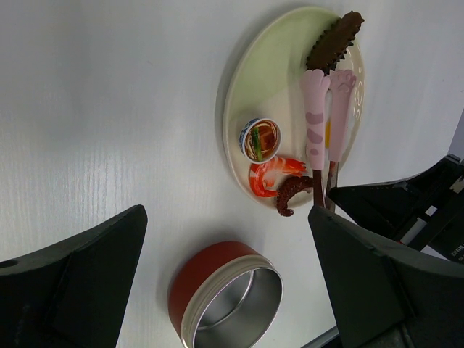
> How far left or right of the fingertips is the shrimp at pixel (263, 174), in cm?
Right by 3.2 cm.
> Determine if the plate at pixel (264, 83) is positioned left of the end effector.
No.
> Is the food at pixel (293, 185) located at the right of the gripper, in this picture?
Yes.
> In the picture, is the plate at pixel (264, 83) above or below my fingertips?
Above.
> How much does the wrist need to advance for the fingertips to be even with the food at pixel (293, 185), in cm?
~11.2 cm.
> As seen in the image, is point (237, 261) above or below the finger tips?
Below.
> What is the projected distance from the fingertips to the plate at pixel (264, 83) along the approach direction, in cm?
~15.4 cm.
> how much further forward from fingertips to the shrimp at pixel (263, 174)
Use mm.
~105 mm.
